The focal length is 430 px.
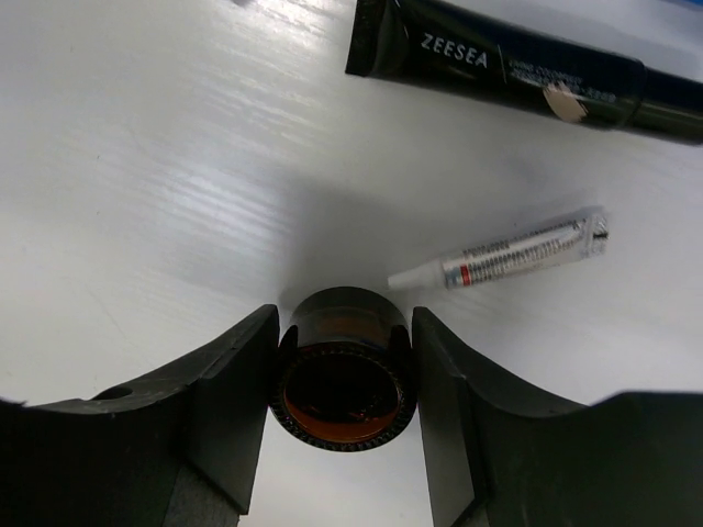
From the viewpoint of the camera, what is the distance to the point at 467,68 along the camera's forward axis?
0.344 ft

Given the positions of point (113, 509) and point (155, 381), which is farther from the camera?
point (155, 381)

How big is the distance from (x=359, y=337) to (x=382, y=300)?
0.030m

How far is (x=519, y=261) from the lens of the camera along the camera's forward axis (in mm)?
139

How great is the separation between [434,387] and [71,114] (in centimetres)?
13.0

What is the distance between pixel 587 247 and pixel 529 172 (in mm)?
33

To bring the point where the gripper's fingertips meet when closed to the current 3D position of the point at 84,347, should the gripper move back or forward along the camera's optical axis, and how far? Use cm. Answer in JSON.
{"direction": "forward", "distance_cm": 1.9}

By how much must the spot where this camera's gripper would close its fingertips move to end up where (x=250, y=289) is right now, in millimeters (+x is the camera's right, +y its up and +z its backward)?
(-33, 9, -4)

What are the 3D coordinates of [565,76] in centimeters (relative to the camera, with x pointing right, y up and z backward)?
(4.9, 4.5, -10.3)

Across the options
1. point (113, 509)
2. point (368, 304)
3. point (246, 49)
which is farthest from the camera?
point (368, 304)

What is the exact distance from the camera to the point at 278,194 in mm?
137

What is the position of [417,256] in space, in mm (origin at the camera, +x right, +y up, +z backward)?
(19, 1, -145)

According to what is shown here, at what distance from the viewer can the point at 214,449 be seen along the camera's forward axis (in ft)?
0.214

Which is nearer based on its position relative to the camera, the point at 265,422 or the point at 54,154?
the point at 265,422

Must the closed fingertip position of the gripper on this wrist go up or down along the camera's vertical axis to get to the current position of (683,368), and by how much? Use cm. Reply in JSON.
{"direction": "down", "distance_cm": 2.2}

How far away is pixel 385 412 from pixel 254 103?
0.099 meters

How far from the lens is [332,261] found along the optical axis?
5.80 inches

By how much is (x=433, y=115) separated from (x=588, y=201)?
5.7 cm

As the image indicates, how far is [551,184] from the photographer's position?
13.3 cm

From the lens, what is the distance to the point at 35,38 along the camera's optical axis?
0.119 meters

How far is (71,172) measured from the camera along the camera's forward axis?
0.136 m

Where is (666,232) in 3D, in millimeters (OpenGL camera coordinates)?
(99, 9, -139)

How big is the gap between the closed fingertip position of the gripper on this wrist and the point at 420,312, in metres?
0.028

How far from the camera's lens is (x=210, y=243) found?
5.73 inches

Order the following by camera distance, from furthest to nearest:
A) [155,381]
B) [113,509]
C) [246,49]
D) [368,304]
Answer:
[368,304] → [246,49] → [155,381] → [113,509]

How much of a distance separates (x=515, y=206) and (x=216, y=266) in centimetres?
10.2

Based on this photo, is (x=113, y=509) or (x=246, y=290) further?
(x=246, y=290)
